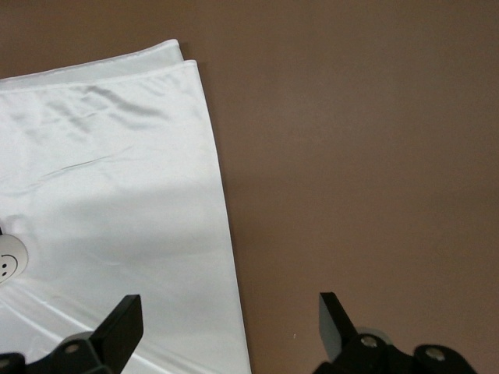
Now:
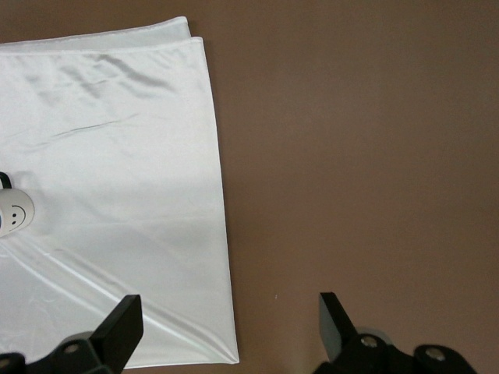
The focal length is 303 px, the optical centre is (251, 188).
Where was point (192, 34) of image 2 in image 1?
[184, 57]
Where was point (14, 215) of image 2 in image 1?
[4, 265]
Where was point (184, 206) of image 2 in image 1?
[187, 243]
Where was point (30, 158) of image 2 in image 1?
[21, 201]
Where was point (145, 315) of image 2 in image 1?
[151, 362]
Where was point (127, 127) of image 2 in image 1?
[121, 161]
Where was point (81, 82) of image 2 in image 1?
[69, 117]
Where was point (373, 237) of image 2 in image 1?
[399, 265]
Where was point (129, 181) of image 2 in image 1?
[127, 220]
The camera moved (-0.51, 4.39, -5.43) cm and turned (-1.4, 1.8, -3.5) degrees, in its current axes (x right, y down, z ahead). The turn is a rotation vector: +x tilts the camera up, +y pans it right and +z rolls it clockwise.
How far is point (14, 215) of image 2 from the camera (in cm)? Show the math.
Same point in image 1: (4, 265)
Lens distortion: small
With the camera's turn undone = (4, 265) rotated by (1.4, -1.8, 3.5) degrees = (-15, 243)
Parallax in x = -15 − 14 = -29 px
Pixels from centre = -15 − 251 = -266 px
Depth = (focal length × move right − pixels from centre × move ahead) / parallax = (303 × (-0.51) − (-266) × (-5.43)) / (-29) = (-154.53 − 1444.38) / (-29) = -1598.91 / (-29) = 55.1 cm
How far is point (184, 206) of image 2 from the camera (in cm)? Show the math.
Same point in image 1: (187, 243)
Lens distortion: small
With the camera's turn undone = (187, 243) rotated by (1.4, -1.8, 3.5) degrees = (174, 231)
Parallax in y = 231 − 206 = 25 px
Pixels from centre = 231 − 188 = 43 px
Depth = (focal length × move down − pixels from centre × move ahead) / parallax = (303 × 4.39 − 43 × (-5.43)) / 25 = (1330.17 − (-233.49)) / 25 = 1563.66 / 25 = 62.5 cm
